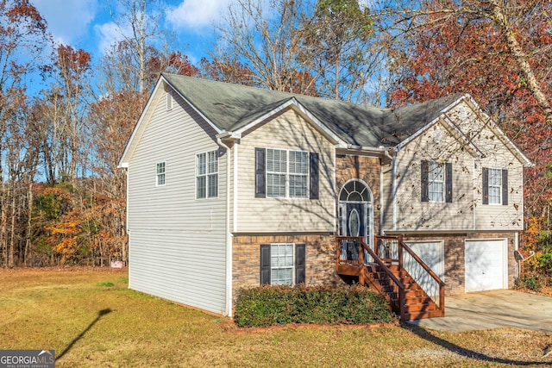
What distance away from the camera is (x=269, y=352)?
10820 mm

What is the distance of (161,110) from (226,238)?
20.6ft

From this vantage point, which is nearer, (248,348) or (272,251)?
(248,348)

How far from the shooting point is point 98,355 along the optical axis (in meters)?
10.7

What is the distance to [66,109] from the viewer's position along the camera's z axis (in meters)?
35.9

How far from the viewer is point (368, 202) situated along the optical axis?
17750mm

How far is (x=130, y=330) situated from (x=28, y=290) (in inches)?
359

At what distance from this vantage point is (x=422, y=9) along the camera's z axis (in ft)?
33.5

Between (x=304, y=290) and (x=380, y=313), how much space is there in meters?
2.06

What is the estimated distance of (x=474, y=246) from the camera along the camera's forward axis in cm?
2059

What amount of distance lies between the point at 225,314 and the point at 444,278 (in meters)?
8.97

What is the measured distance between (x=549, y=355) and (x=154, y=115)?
14342mm

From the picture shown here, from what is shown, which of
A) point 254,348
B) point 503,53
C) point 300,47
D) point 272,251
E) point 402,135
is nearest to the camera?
point 503,53

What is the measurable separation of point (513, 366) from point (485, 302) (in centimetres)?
895

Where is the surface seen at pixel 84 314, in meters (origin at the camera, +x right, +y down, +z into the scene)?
(-5.43, 3.71, 14.86)

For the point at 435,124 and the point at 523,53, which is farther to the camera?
the point at 435,124

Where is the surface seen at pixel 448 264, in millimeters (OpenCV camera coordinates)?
(6449, 2991, 19594)

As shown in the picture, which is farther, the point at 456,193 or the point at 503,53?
the point at 456,193

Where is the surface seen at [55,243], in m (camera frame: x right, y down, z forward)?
(-12.45, 3.36, 29.69)

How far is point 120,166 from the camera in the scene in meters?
20.7

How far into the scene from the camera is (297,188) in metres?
15.5

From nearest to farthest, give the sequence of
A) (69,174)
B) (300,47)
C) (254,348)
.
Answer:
(254,348), (300,47), (69,174)

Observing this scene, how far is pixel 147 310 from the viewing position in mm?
15641
